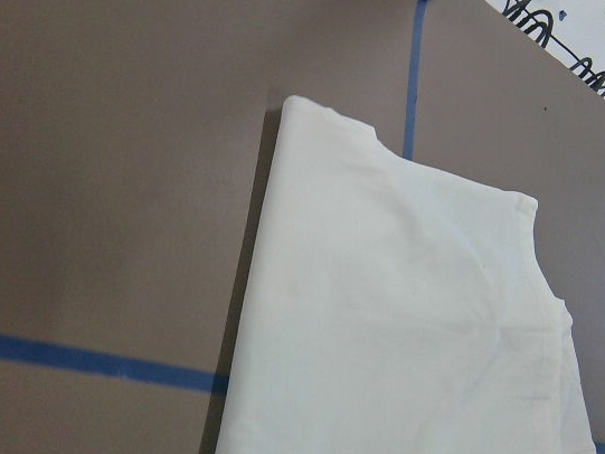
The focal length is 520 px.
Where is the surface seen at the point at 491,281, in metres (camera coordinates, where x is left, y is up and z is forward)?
(-0.150, -0.043, 0.408)

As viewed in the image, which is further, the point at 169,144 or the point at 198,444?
the point at 169,144

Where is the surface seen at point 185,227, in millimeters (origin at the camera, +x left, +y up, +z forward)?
(62, 0, 275)

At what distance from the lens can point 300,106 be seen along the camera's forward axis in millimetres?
335

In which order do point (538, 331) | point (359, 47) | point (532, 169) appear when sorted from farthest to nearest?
point (532, 169) → point (538, 331) → point (359, 47)

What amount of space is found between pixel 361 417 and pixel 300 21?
26.1 cm

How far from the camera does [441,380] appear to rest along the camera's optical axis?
13.88 inches

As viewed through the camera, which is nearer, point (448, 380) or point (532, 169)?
point (448, 380)

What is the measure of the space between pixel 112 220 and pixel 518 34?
1.516 ft

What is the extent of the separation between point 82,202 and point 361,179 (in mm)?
180

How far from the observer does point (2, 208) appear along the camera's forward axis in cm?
22.9

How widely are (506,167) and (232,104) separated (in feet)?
0.90

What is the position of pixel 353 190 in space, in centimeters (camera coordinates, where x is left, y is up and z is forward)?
(-3.4, 2.4, 34.7)

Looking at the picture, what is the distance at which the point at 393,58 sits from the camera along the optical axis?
15.93 inches

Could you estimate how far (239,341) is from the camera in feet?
0.91

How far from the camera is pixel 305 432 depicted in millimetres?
286

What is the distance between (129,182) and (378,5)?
0.26m

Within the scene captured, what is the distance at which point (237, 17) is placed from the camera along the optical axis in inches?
12.85

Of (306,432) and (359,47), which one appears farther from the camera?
(359,47)

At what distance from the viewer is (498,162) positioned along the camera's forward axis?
0.46 metres

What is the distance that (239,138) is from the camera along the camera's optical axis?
0.31 metres

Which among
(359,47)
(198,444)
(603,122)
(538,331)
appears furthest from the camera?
(603,122)

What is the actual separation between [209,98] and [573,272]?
0.38 metres
